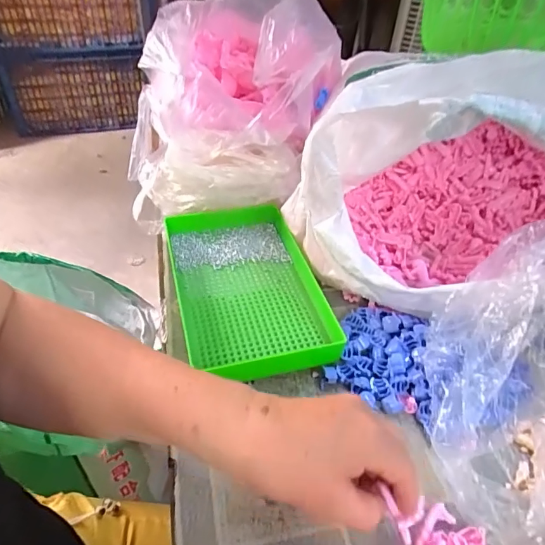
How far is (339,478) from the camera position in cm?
26.3

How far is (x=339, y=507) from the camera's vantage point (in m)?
0.269

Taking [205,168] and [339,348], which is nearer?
[339,348]

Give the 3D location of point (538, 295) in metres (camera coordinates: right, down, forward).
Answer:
(0.224, 0.019, 0.364)

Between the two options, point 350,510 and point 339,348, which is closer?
point 350,510

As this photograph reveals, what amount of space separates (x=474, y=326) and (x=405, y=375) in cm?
7.6

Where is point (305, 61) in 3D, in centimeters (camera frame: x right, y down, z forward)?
(4.2, -27.1, 55.7)

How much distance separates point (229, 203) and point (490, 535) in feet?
1.391

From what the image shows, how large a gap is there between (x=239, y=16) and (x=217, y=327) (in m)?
0.547

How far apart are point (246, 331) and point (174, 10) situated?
52.4 centimetres

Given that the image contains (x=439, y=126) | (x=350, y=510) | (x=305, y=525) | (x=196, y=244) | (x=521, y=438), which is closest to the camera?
(x=350, y=510)

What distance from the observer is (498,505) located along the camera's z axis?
319mm

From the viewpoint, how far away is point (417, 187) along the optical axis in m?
0.596

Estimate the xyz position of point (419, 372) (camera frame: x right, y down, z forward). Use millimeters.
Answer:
(136, 92, 399)

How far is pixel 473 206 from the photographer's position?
0.566 m

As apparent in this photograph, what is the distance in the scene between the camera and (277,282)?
500 millimetres

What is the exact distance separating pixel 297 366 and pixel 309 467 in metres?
0.157

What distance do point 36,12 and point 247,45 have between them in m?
1.854

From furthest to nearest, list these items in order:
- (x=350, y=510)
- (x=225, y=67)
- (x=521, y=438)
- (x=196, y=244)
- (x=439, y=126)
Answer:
(x=225, y=67) → (x=196, y=244) → (x=439, y=126) → (x=521, y=438) → (x=350, y=510)

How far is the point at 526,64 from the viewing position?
1.495 ft

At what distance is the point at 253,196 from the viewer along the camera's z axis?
544 mm

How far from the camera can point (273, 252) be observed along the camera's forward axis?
0.538 meters
